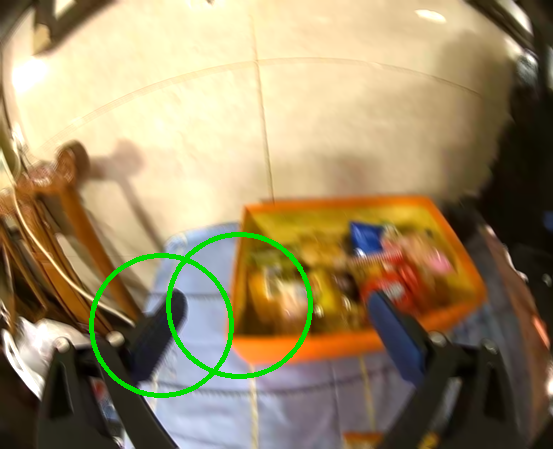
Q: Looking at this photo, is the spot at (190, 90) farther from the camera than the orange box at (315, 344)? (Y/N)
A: Y
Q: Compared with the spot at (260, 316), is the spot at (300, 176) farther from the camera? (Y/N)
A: Y
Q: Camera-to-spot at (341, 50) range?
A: 24.9 centimetres
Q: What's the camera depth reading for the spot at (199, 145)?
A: 35.1 centimetres
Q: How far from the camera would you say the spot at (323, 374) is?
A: 25.0 centimetres
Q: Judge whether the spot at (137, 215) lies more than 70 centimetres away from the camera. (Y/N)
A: N
